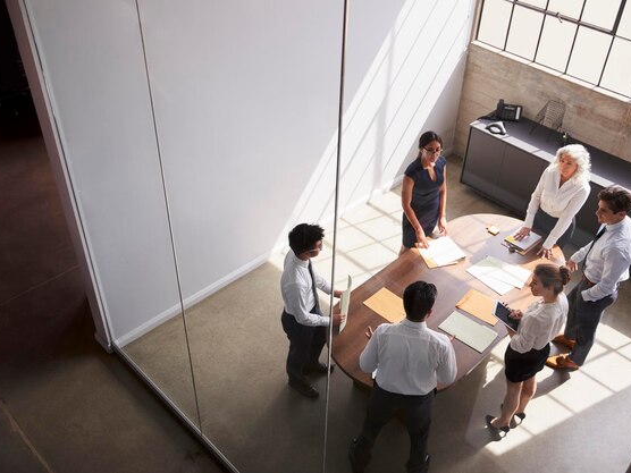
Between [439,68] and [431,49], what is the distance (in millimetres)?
155

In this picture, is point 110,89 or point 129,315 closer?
point 110,89

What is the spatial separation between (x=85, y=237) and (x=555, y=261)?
9.56 feet

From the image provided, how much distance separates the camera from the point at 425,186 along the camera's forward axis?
3.75 metres

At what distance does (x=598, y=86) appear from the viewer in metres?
3.65

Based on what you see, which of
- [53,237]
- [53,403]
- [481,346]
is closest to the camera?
[481,346]

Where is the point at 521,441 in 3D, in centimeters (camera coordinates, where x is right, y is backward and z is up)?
(103, -315, -103)

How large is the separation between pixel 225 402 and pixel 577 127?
262 centimetres

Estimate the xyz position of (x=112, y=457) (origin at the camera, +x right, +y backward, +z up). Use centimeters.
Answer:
(-131, -408, -143)

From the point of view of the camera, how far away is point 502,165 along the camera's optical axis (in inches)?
157

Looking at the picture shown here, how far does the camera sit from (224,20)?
3.47m

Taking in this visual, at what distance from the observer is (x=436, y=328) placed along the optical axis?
10.6 feet

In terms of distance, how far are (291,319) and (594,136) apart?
6.50 ft

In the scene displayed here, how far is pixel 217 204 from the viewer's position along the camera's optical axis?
12.5ft

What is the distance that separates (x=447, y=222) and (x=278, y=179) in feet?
3.83

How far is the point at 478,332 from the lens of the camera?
11.5 feet

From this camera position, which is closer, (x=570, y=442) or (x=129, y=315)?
(x=570, y=442)

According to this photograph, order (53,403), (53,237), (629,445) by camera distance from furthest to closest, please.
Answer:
(53,237) → (53,403) → (629,445)

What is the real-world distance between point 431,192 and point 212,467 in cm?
222

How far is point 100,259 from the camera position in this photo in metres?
4.28

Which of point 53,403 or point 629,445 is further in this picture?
point 53,403

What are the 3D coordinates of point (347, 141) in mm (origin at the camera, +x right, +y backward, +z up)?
(164, -3192, 484)

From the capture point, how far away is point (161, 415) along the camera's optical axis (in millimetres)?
4356
